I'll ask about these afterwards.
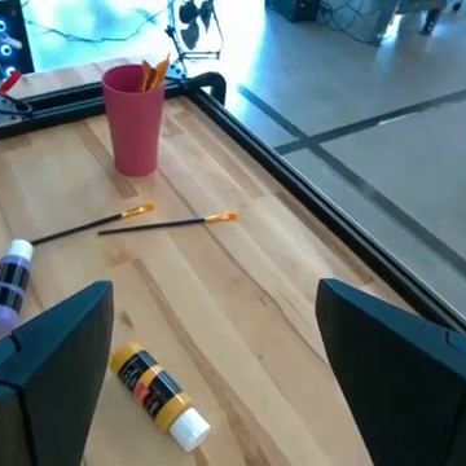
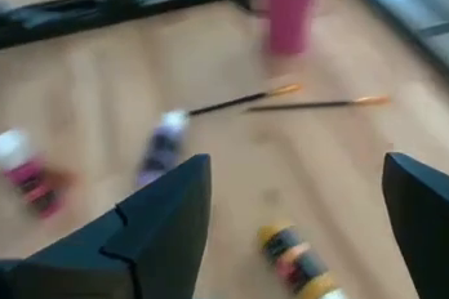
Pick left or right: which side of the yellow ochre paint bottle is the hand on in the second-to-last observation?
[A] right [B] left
A
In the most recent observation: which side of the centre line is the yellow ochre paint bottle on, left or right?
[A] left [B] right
B
